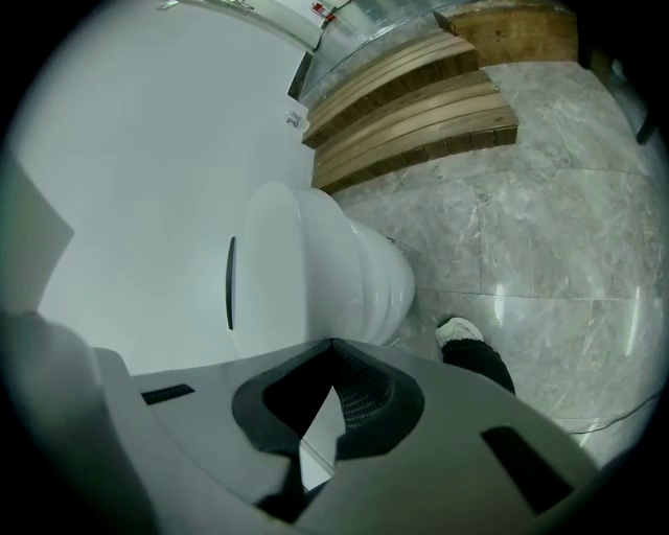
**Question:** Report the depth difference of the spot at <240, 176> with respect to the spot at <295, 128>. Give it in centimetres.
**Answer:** -17.8

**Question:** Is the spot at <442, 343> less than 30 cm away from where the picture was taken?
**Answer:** no

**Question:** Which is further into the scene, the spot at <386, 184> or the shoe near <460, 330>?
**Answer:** spot at <386, 184>

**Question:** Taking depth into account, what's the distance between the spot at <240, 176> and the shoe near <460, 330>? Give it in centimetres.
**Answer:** 106.7

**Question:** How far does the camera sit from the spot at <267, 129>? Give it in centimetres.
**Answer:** 68.4

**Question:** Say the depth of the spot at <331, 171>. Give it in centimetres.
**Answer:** 77.7

